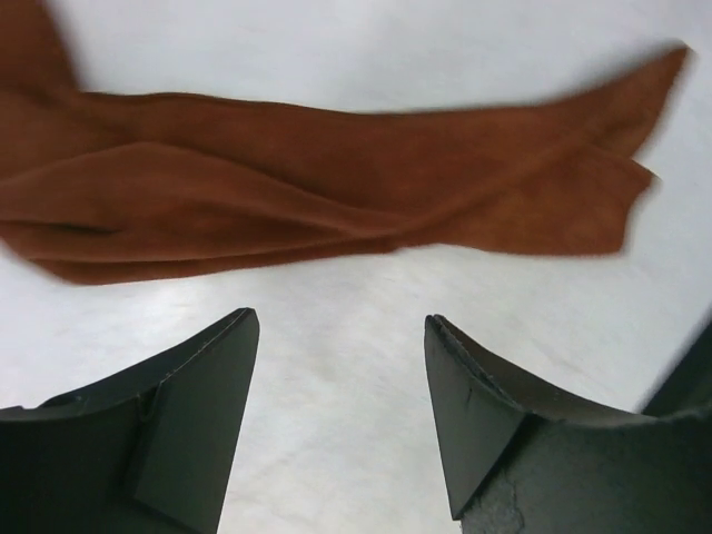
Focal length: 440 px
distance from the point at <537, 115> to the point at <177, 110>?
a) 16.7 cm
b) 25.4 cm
b
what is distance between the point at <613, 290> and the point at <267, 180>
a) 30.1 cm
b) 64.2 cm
a
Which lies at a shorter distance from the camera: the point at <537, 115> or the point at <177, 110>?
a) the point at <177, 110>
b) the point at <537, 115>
a
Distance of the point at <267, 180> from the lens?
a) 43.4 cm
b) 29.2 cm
b
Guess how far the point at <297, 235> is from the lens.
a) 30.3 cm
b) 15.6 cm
a
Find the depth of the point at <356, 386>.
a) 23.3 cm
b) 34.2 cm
b
